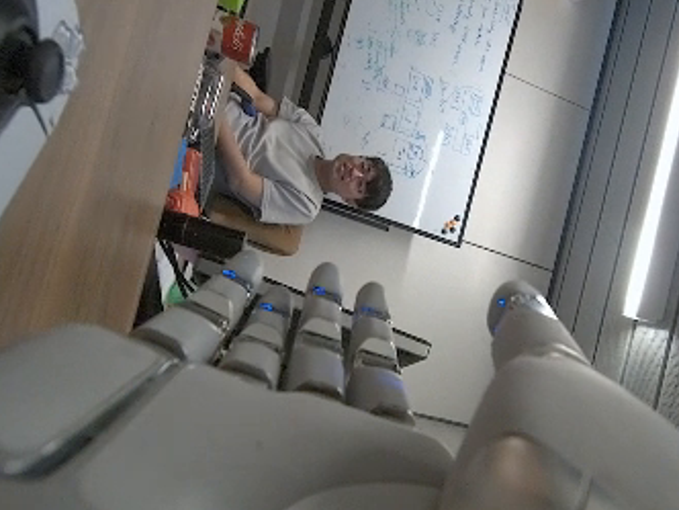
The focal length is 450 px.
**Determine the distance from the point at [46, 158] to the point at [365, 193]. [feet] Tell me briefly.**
roughly 5.0 feet

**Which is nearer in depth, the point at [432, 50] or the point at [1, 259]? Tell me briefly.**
The point at [1, 259], I think.

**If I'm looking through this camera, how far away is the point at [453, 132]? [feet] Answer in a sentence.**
Its depth is about 6.9 feet.

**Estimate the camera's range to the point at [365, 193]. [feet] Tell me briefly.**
Looks like 5.8 feet.

